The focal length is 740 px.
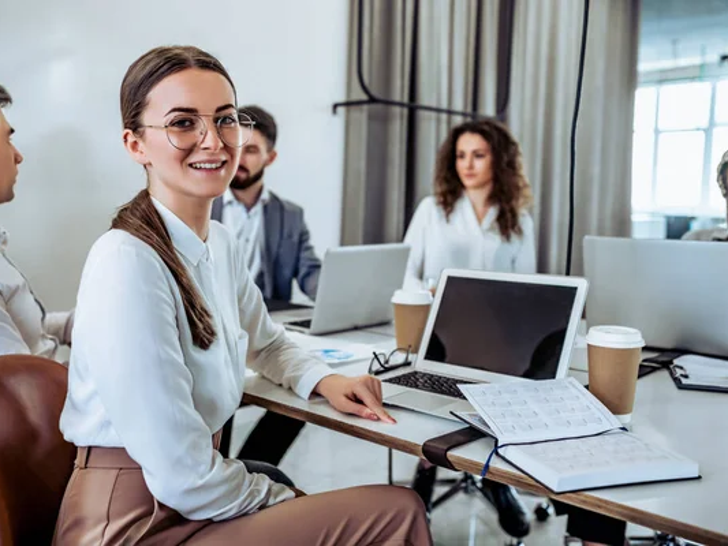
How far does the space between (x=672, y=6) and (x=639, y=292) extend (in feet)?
5.35

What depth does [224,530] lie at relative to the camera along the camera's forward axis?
105cm

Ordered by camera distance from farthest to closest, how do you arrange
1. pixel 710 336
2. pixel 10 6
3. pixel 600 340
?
1. pixel 10 6
2. pixel 710 336
3. pixel 600 340

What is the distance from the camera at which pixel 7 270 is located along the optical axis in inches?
61.2

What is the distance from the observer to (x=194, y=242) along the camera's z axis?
123 cm

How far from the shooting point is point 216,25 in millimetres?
3192

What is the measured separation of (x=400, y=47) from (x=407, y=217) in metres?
0.87

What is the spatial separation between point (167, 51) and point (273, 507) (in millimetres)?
732

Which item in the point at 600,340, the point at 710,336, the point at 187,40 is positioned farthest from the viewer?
the point at 187,40

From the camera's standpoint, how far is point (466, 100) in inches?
154

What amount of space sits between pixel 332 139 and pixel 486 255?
50.6 inches

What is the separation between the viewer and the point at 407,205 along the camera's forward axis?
3961 millimetres

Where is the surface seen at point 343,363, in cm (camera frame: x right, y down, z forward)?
(-5, 20, 165)

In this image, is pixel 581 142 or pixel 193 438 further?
pixel 581 142

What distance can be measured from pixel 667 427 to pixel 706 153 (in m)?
1.29

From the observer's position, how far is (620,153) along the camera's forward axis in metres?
3.16

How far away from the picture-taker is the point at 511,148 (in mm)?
2917

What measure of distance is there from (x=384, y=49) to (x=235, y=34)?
86 centimetres

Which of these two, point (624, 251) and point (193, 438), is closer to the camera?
point (193, 438)

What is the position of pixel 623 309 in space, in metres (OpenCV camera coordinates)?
(0.62, 0.09, 1.77)

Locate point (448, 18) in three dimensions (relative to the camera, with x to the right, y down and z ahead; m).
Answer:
(0.43, -1.30, 3.78)

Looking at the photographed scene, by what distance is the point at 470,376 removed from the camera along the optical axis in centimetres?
146

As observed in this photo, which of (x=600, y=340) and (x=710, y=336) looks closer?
(x=600, y=340)
